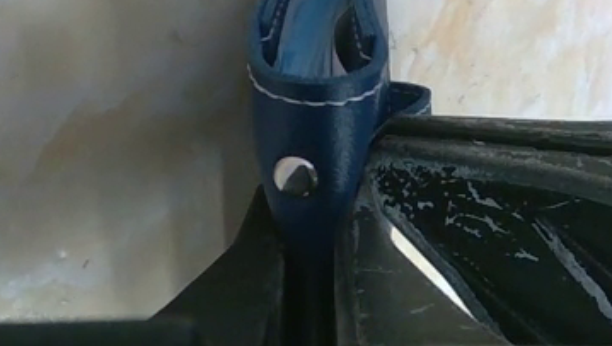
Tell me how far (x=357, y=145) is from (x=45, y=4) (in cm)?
5.2

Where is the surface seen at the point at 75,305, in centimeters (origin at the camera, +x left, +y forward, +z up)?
(4.2, 13.7, -2.4)

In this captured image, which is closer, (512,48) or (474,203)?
(474,203)

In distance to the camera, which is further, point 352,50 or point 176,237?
point 176,237

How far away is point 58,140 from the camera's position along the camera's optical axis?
12.2cm

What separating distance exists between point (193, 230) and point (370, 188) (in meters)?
0.038

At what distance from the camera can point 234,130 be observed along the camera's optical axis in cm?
15.2

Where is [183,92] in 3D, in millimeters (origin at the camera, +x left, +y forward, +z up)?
(23, 138, 15)

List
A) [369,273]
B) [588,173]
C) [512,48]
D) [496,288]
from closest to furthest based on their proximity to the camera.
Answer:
1. [369,273]
2. [588,173]
3. [496,288]
4. [512,48]

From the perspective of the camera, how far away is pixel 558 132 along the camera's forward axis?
135mm

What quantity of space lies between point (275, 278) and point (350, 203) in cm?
2.0

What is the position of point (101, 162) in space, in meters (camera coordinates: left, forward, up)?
(0.036, 0.130, 0.002)

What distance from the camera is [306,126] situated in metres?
0.101

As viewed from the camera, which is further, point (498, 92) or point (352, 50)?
point (498, 92)

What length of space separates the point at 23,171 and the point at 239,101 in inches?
1.84

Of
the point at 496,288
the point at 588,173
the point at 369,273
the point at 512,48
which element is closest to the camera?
the point at 369,273

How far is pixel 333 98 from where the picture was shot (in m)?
0.100

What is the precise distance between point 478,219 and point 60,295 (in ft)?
0.253

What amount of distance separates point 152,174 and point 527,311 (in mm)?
76

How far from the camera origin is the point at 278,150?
0.104 meters

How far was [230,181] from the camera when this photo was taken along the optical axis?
157 mm

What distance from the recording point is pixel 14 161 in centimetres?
11.7

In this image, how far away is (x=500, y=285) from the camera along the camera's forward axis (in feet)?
0.472
